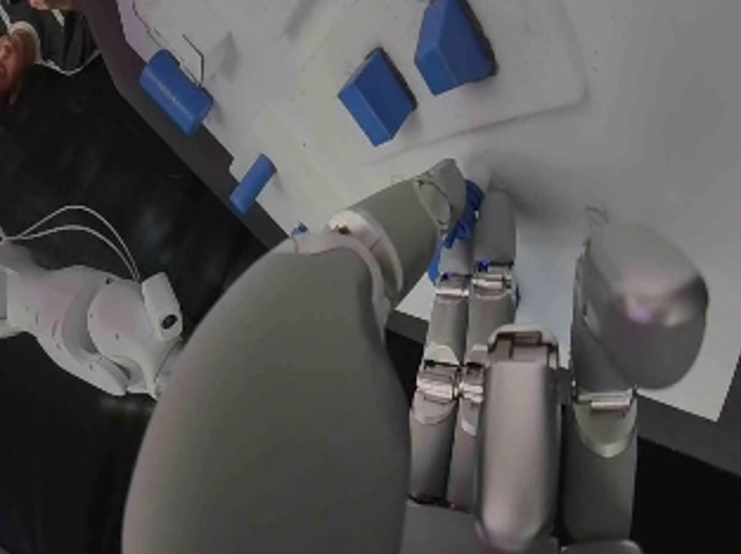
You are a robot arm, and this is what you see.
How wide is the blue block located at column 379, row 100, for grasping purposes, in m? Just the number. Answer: 0.02
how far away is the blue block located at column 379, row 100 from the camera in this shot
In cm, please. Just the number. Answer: 10
